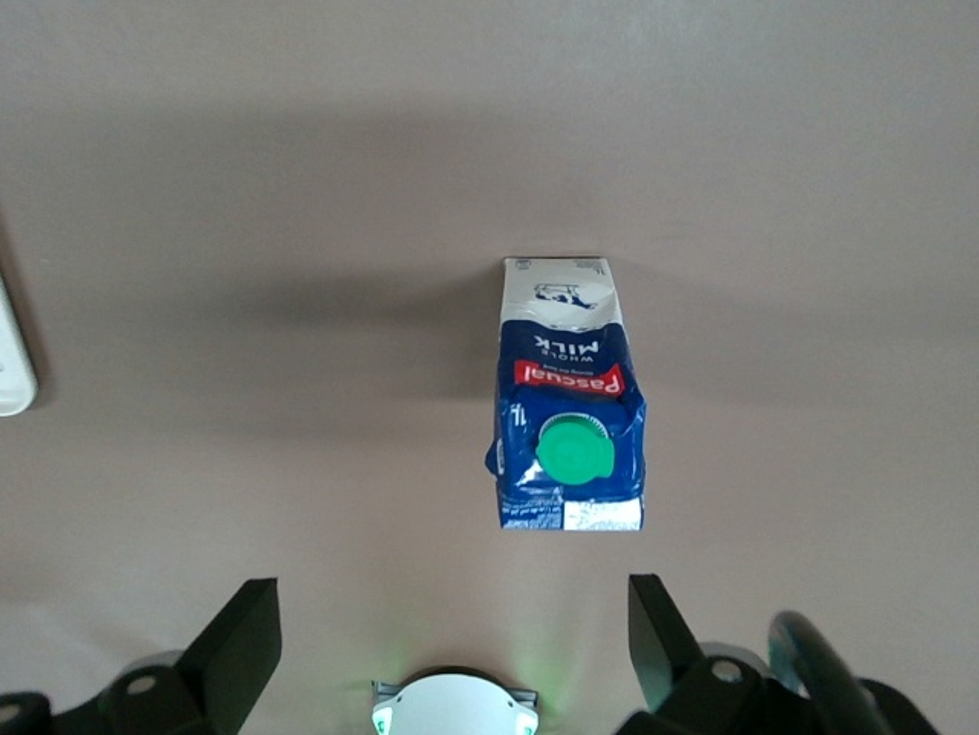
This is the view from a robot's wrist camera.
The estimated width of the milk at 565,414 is 7 cm.
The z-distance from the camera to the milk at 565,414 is 27 cm.
